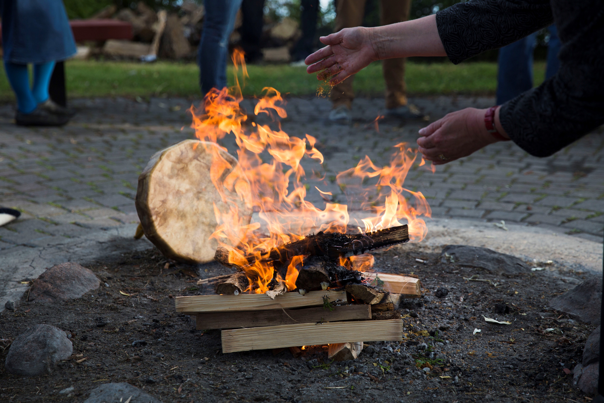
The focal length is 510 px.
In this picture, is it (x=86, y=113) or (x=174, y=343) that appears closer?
(x=174, y=343)

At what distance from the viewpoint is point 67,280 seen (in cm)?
273

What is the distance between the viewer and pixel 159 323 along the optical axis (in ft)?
8.14

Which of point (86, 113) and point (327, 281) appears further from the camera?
point (86, 113)

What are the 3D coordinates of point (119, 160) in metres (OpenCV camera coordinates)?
(-2.01, -0.45, 5.61)

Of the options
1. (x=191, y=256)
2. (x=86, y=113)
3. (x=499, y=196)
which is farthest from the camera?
(x=86, y=113)

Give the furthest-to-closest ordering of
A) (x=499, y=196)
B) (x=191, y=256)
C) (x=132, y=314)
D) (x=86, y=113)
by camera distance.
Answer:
(x=86, y=113) → (x=499, y=196) → (x=191, y=256) → (x=132, y=314)

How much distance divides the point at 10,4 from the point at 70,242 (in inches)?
164

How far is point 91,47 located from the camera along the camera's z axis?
45.9 feet

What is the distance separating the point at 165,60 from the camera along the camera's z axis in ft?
45.3

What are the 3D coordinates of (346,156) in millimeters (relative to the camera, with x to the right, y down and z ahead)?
(512, -513, 5879)

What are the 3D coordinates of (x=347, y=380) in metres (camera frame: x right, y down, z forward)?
(0.18, 0.70, 2.00)

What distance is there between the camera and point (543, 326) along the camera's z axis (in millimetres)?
2453

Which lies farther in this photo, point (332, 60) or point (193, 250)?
point (193, 250)

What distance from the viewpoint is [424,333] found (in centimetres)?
238

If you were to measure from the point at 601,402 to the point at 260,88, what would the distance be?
8367 millimetres

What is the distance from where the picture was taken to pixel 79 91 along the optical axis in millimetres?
8859

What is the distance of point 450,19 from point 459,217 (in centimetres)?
238

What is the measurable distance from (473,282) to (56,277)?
2303mm

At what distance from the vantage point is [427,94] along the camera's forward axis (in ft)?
30.0

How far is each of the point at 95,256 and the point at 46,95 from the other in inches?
173

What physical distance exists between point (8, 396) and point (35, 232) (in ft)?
6.57

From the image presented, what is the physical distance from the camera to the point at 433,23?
6.79 ft
